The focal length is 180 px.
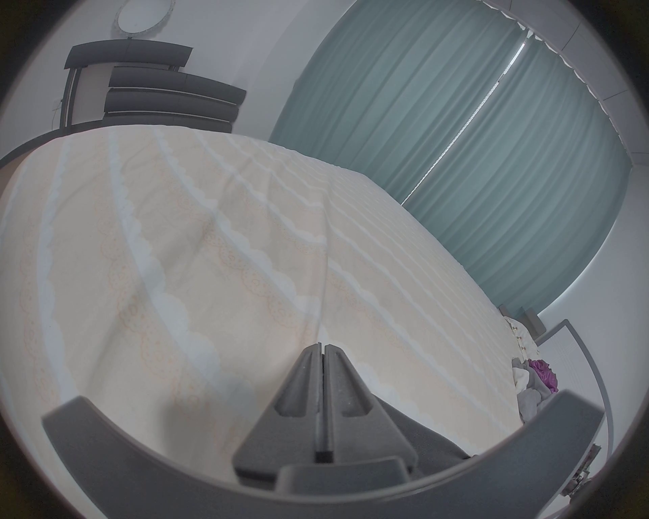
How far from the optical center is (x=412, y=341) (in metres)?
0.18

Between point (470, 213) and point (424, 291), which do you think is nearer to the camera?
point (424, 291)

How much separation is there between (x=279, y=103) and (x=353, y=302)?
223.6 centimetres

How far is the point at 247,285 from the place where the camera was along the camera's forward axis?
12.1 cm

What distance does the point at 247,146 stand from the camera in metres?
0.33

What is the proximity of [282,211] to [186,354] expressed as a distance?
18.6 centimetres

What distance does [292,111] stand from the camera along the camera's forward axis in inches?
60.79

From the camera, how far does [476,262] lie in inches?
45.25

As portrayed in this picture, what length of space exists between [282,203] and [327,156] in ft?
5.23

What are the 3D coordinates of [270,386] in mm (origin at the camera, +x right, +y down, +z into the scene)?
(-31, 72, 84)

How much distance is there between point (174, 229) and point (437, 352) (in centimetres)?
31.6

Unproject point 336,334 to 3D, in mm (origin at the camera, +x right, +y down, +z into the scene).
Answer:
(10, 60, 134)

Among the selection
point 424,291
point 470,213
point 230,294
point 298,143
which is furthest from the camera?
point 298,143

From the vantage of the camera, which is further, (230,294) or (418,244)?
(418,244)

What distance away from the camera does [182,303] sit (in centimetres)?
8.6

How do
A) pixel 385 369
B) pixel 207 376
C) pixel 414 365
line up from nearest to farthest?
1. pixel 207 376
2. pixel 385 369
3. pixel 414 365

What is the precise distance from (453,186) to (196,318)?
1573 millimetres

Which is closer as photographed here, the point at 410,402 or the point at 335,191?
the point at 410,402

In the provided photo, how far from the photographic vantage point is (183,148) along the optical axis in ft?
0.63

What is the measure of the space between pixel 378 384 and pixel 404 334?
0.08 m

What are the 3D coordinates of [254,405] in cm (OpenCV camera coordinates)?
(-3.7, 7.8, 7.3)

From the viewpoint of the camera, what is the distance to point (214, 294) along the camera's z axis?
0.336 ft

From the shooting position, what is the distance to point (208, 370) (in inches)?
2.86
